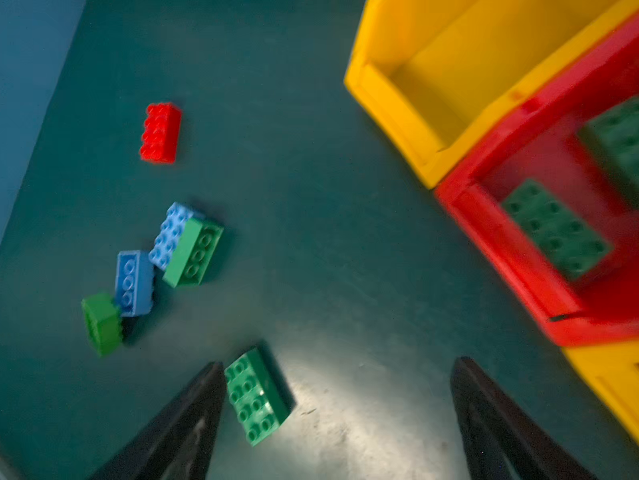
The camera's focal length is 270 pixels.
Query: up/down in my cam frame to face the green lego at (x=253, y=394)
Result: Down.
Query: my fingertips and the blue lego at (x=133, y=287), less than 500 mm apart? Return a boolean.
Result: True
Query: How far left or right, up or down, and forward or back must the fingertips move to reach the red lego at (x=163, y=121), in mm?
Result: 187 mm left; 48 mm up; 271 mm forward.
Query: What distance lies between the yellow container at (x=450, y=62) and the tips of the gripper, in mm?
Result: Approximately 251 mm.
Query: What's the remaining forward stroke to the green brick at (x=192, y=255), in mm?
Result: Approximately 169 mm.
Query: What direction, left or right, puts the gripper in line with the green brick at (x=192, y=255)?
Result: Left.
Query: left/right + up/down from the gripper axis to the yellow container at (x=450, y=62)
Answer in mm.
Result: 110 mm right; 100 mm up.
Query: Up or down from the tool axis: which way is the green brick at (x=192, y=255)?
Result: Down.
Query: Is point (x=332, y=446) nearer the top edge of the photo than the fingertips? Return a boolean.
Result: False.
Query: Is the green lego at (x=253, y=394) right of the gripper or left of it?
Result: Left.
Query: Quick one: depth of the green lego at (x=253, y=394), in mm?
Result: Approximately 238 mm.
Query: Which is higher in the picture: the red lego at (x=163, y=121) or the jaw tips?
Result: The red lego at (x=163, y=121).
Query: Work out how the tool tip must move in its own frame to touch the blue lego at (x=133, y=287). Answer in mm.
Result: 212 mm left; 105 mm down; 178 mm forward.
